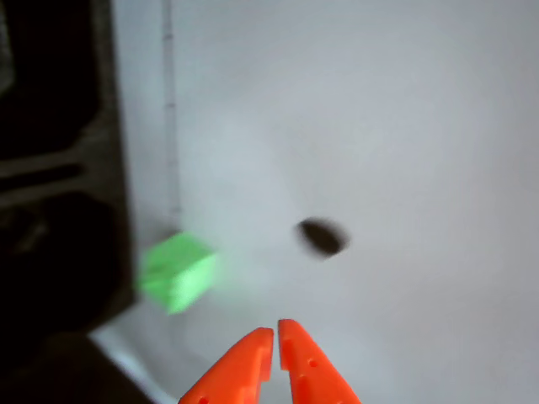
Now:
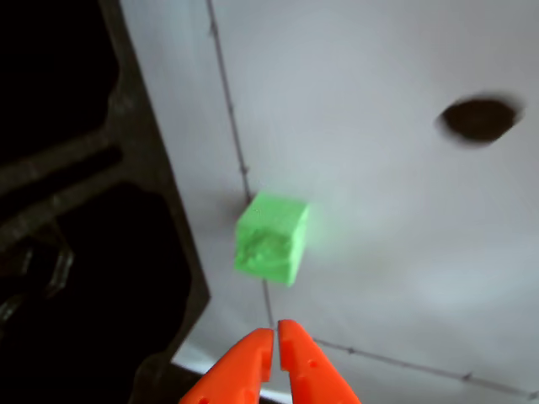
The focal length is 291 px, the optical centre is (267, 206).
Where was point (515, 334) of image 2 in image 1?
out of view
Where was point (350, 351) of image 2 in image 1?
hidden
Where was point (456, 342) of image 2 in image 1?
out of view
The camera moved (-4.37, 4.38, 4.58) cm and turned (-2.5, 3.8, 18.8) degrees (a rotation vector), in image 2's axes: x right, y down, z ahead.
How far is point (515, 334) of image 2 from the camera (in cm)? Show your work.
In image 1: out of view, so can't triangulate
Estimated depth ≈ 14.1 cm
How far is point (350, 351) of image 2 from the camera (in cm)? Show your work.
In image 1: hidden, so can't triangulate
Estimated depth ≈ 19.3 cm
